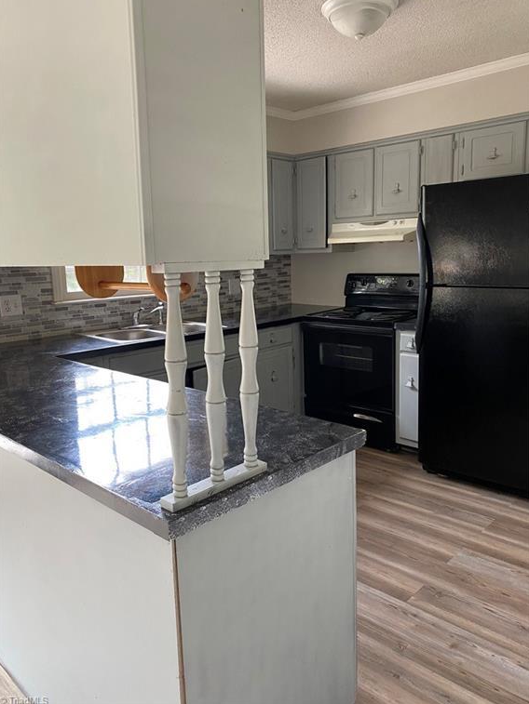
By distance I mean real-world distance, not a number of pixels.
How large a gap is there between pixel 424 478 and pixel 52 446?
243cm

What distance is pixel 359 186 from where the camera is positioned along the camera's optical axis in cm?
385

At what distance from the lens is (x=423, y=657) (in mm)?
1851

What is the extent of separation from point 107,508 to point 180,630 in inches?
11.6

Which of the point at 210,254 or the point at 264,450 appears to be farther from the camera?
the point at 264,450

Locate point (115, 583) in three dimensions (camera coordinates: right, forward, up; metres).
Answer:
(-0.32, 1.22, -0.51)

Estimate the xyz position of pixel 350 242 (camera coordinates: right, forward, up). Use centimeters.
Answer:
(60, 388, 77)

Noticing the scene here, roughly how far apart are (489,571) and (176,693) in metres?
1.66

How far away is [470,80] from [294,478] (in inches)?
120

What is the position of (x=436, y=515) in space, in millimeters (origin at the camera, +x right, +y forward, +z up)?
(859, 2795, -819)

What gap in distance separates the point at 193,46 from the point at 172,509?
2.63 feet

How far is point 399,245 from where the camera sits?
398 cm

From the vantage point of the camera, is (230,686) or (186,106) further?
(230,686)

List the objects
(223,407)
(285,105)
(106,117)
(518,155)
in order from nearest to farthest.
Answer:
(106,117) → (223,407) → (518,155) → (285,105)

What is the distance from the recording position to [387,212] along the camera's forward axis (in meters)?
3.71

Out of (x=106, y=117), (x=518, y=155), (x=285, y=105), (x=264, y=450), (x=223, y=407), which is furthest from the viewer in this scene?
(x=285, y=105)

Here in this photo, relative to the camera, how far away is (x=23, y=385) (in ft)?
6.63

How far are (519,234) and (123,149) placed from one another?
7.74 feet

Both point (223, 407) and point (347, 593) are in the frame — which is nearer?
point (223, 407)

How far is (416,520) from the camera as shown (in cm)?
275

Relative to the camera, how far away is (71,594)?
1.40 meters

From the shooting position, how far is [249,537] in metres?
1.20

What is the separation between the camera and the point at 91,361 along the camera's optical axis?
2.74m
